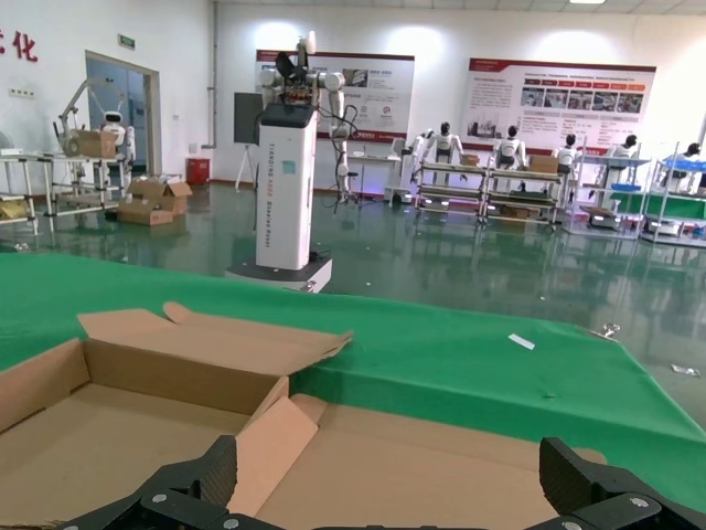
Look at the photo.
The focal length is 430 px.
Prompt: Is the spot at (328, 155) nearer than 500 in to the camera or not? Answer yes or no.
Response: Yes

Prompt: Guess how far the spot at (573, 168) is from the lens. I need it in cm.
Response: About 563 cm

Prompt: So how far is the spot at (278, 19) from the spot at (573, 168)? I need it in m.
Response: About 4.73 m

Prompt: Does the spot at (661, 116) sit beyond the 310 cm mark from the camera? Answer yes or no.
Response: Yes

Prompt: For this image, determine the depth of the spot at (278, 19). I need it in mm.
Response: About 6393 mm

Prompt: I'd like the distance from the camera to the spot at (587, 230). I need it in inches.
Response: About 231 in

